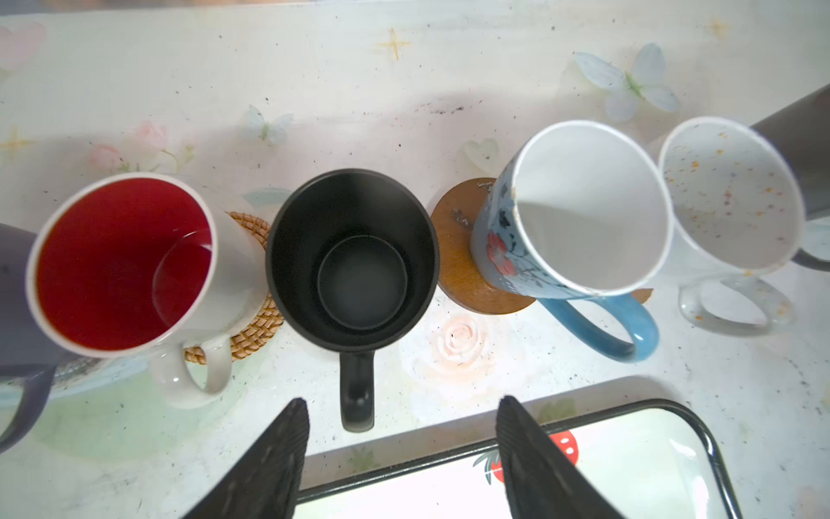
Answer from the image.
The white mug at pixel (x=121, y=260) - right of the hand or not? No.
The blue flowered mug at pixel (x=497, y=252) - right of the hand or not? Yes.
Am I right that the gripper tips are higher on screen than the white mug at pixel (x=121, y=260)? No.
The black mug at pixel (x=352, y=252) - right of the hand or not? No.
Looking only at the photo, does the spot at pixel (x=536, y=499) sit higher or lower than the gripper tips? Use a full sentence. In the photo, the spot at pixel (x=536, y=499) appears lower than the gripper tips.
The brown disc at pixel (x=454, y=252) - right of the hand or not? Yes.
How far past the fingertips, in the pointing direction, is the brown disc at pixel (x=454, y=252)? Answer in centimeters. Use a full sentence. In the gripper's forward direction, the gap from the tips to the brown disc at pixel (x=454, y=252) measures 14.8 cm.
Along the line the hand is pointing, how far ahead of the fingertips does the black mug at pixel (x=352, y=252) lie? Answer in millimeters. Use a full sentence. The approach-axis offset between the TCP and the black mug at pixel (x=352, y=252) is 145 mm.
